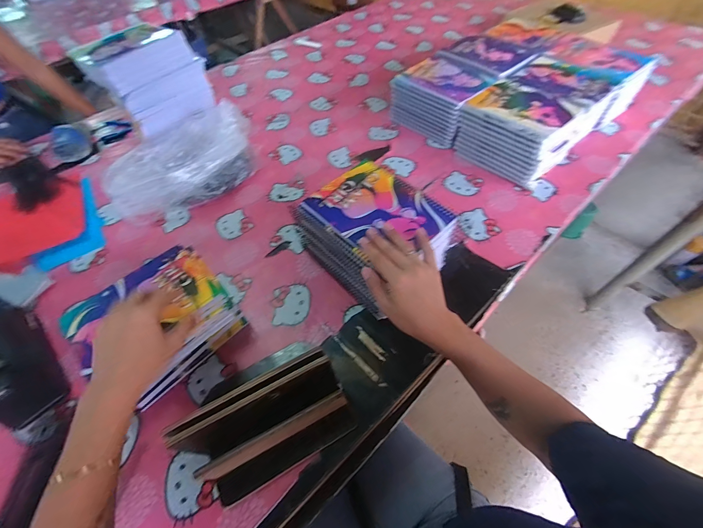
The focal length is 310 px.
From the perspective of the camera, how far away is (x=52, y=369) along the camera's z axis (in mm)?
505

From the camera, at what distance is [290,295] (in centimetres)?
57.1

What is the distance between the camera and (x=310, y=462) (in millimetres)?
423

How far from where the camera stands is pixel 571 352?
139.9 cm

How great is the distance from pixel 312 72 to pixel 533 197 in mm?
839

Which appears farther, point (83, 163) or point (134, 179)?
point (83, 163)

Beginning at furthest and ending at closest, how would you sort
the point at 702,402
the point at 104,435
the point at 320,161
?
the point at 702,402
the point at 320,161
the point at 104,435

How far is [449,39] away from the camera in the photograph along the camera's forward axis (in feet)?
3.63

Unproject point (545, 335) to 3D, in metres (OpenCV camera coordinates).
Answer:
(0.901, 0.332, 1.440)

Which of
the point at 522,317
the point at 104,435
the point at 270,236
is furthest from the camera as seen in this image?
the point at 522,317

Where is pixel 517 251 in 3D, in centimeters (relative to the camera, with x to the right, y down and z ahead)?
(32.1, -2.3, 59.9)

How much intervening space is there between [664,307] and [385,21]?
1687 mm

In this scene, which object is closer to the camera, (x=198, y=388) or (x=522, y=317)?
(x=198, y=388)

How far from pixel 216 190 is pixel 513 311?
1.39 meters

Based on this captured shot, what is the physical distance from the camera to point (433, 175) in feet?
2.41

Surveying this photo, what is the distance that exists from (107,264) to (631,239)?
236.1cm

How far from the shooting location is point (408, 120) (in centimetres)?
82.0

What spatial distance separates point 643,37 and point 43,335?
6.225 ft

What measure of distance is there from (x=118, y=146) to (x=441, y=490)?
115.2 cm

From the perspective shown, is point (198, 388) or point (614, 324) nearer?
point (198, 388)

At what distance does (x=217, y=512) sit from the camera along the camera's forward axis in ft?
1.29

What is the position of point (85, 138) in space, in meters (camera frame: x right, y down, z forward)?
(-0.769, -0.363, 0.896)

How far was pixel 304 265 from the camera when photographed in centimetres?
60.6
